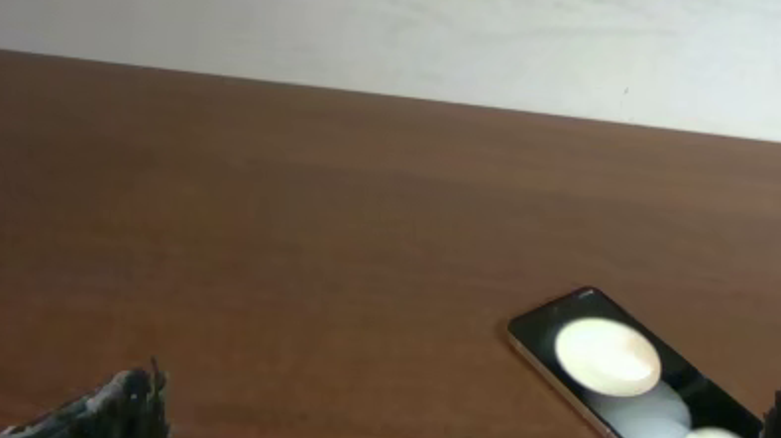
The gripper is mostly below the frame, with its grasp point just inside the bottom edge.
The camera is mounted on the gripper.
Question: left or right to line up w/ the phone at (667, 417)? Use a full sentence.
Answer: With respect to the fingers, the phone at (667, 417) is located on the right.

Question: Would the gripper still be short of the phone at (667, 417) after advancing 3 inches in the direction it points? Answer yes or no.
Answer: Yes

